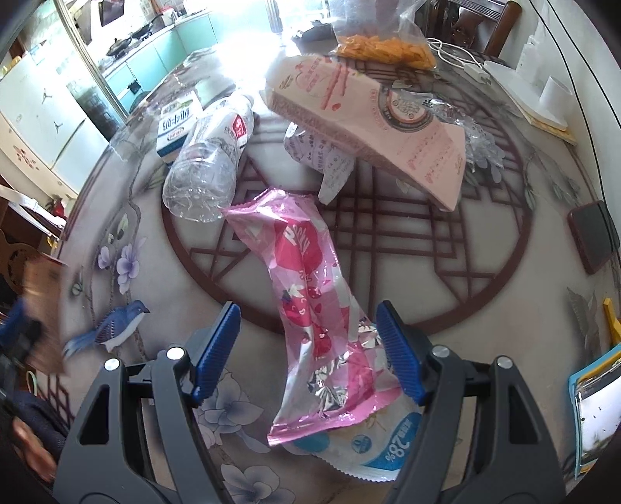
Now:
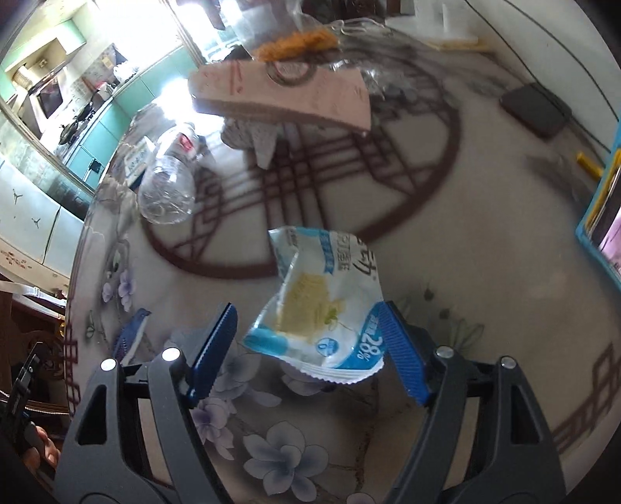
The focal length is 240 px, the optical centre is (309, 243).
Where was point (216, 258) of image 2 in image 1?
[239, 289]
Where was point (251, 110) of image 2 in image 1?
[339, 136]
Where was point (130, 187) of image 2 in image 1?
[158, 151]
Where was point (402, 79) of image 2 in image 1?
[492, 148]
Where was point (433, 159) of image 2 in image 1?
[495, 266]
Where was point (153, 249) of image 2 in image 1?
[167, 240]
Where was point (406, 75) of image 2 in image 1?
[496, 143]
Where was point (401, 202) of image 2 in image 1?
[451, 308]
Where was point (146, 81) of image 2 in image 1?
[213, 21]
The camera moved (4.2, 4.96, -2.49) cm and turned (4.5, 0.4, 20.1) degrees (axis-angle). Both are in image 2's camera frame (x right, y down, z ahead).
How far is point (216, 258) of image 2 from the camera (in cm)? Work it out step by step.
Match in image 1: (239, 289)
Lens distortion: small
Without the rotation = (239, 289) rotated by (-4.5, -0.4, -20.1) degrees = (260, 331)
Parallax in y = 331 - 258 = 73 px
Pixels from centre = 331 - 243 = 88 px
Depth = (focal length × move down - pixels from centre × move ahead) / parallax = (240 × 4.96 - 88 × (-2.49)) / 73 = (1190.4 - (-219.12)) / 73 = 1409.52 / 73 = 19.3 cm
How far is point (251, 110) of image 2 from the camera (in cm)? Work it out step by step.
Match in image 1: (339, 136)
Lens distortion: too large to triangulate
Estimated depth ≈ 16.9 cm
